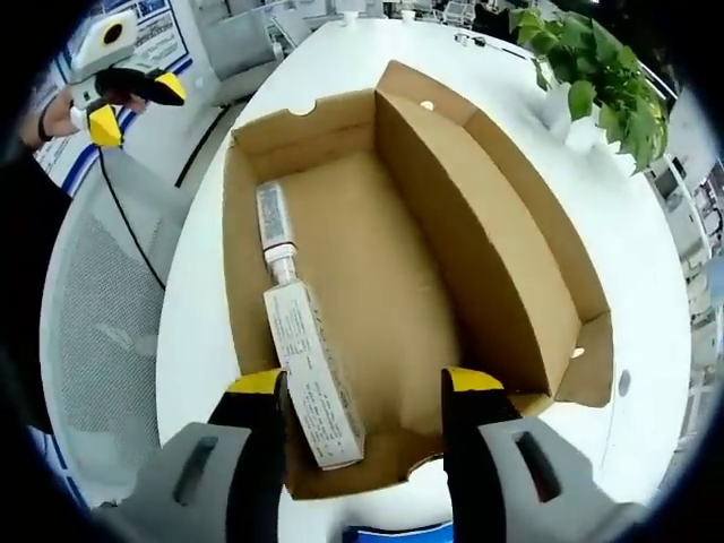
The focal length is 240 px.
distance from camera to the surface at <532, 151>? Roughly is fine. About 28 cm from the camera.
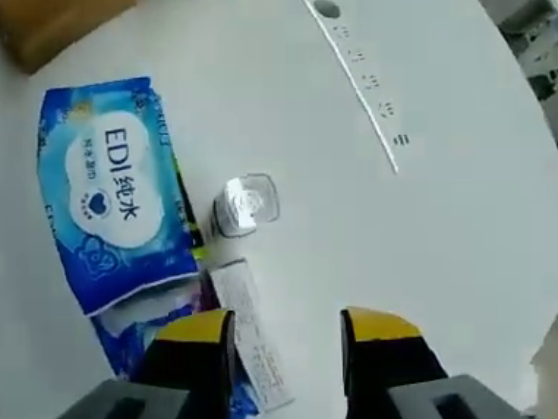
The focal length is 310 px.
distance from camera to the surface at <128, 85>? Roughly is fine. About 23 cm from the camera.
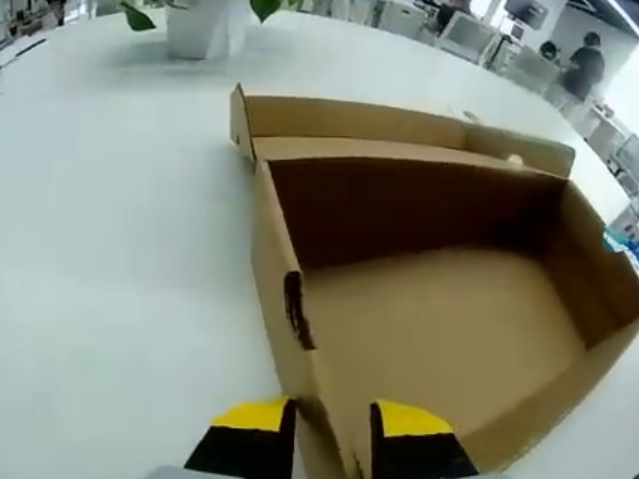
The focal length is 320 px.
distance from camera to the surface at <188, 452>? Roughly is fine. About 13 cm from the camera.
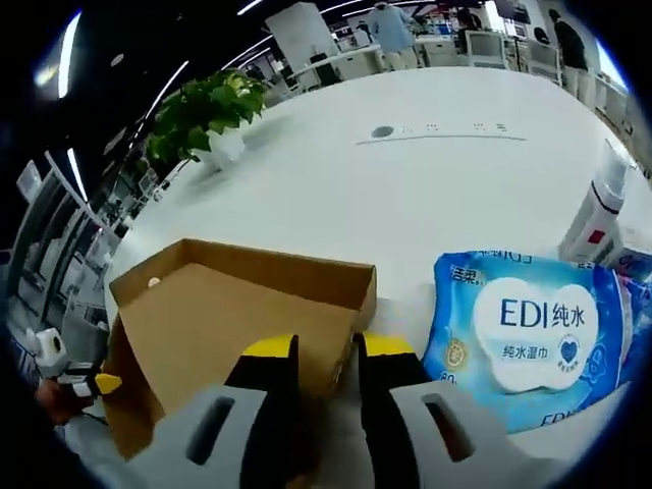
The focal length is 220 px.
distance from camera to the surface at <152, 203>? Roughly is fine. About 94 cm from the camera.
